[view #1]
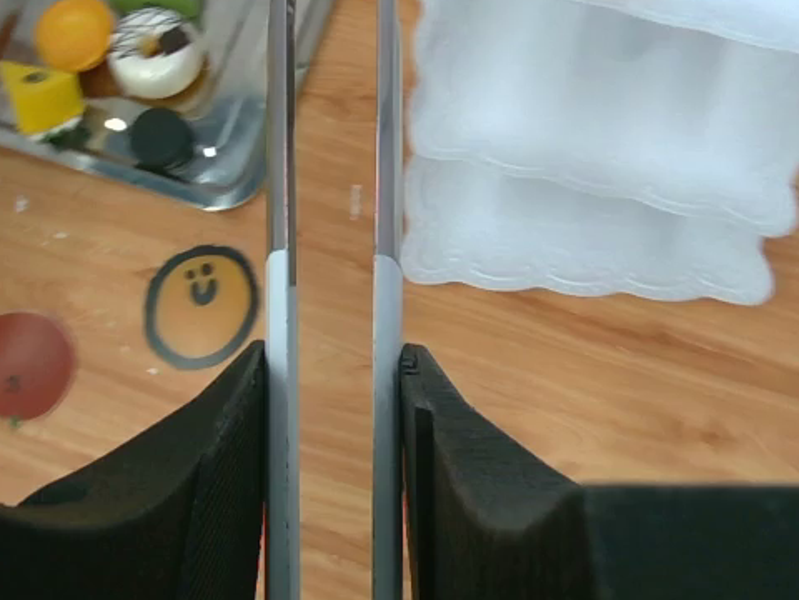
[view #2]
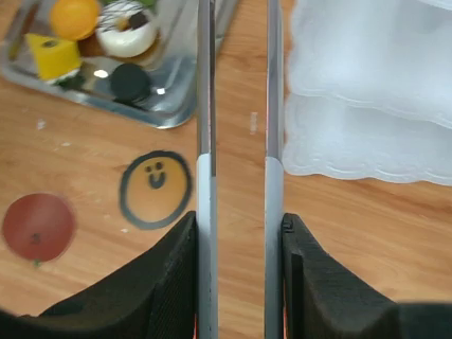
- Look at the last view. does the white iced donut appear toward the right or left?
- left
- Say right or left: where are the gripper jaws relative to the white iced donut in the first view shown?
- right
